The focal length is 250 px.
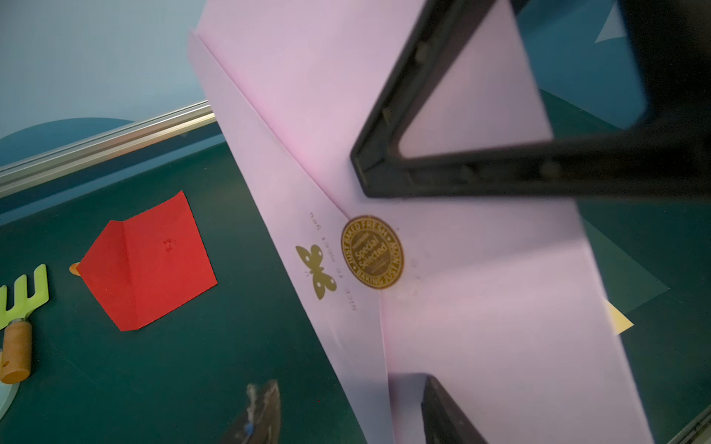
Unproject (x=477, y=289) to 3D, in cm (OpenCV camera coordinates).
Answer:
(3.8, 1.3, 7.4)

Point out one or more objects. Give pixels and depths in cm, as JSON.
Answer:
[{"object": "lilac envelope", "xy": [480, 288], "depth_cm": 7.4}, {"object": "gold seal", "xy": [372, 252], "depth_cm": 9.3}]

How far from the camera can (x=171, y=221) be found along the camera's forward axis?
1.381 feet

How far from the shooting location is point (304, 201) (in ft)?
0.357

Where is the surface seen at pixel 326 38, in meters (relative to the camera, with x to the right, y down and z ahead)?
(-0.008, -0.064, 0.083)

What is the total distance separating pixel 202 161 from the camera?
503mm

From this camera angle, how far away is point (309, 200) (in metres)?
0.107

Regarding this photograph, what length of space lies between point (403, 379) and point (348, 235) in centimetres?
5.7

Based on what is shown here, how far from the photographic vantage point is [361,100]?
8.0 cm

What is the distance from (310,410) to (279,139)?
10.31 inches

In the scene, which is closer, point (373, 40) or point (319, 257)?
point (373, 40)

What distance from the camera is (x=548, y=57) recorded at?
0.538 m

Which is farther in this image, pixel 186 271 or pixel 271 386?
pixel 186 271

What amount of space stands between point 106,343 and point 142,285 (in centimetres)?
7.6

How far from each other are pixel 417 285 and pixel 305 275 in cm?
5.8

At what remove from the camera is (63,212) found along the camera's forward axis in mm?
459

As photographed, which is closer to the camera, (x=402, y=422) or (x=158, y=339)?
(x=402, y=422)

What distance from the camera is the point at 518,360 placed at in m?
0.073
